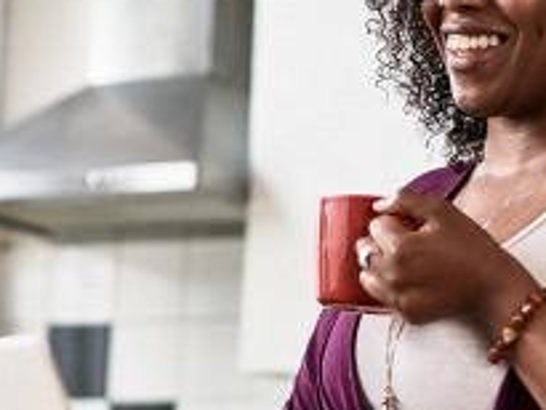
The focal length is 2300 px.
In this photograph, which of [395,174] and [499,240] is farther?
[395,174]

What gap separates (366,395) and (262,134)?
229 cm

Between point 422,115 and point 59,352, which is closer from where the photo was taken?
point 422,115

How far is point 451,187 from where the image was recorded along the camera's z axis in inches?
70.3

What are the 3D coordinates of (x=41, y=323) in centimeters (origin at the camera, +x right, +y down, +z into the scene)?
(-45, 23, 448)

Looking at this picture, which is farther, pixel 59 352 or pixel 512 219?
pixel 59 352

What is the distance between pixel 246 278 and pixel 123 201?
0.97ft

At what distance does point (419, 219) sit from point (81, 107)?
273 centimetres

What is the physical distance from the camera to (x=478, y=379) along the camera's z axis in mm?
1528

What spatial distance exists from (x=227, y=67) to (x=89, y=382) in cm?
68

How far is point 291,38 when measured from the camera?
3.92 meters

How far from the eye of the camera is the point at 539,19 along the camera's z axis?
163cm

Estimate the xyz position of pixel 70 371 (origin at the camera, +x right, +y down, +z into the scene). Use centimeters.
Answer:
(-39, 32, 443)

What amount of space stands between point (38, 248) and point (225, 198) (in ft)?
2.25

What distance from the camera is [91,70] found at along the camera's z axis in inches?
169

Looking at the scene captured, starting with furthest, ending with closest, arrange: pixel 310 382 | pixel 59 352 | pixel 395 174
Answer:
pixel 59 352 > pixel 395 174 > pixel 310 382

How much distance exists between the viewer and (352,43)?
3.86m

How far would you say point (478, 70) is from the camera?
164 cm

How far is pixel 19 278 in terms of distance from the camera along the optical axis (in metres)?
4.52

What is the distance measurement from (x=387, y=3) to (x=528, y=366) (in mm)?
560

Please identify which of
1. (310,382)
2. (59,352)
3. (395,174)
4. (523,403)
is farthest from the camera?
(59,352)

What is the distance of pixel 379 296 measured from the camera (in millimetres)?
1436

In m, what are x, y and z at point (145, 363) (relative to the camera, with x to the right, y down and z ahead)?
(-0.24, 0.30, 4.35)
